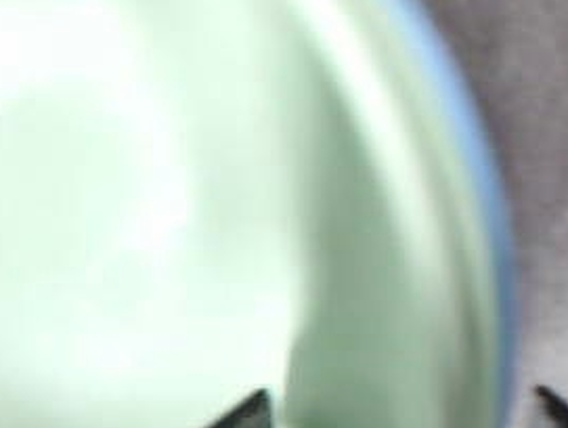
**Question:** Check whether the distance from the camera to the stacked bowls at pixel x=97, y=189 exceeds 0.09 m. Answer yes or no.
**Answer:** Yes

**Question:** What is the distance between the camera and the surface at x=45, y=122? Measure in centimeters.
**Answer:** Approx. 17.7 cm

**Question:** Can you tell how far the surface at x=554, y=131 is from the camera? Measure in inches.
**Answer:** Approx. 6.2 in

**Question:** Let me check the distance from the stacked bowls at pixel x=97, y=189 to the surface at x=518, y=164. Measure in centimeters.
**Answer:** Approx. 7.6 cm

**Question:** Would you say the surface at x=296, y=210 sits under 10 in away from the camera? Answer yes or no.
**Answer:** Yes

